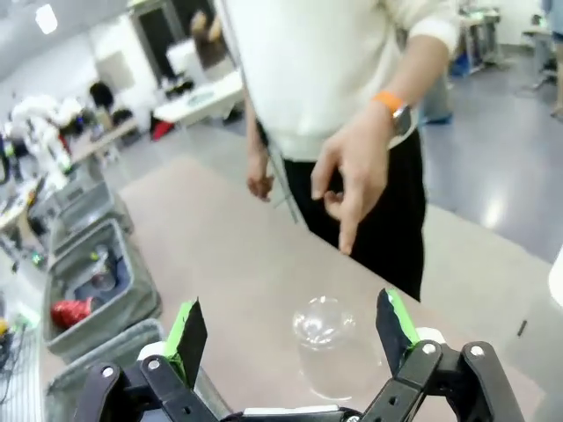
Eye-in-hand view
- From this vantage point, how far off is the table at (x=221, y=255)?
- 0.579 meters or so.
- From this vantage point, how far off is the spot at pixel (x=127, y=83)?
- 5.143 meters or so.
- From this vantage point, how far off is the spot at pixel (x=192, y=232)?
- 0.672 meters or so.
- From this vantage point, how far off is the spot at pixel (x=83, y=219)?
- 0.912 meters or so.
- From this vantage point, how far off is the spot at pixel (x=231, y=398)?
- 0.346 meters or so.
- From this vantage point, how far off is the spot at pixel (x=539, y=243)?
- 1.219 meters or so.
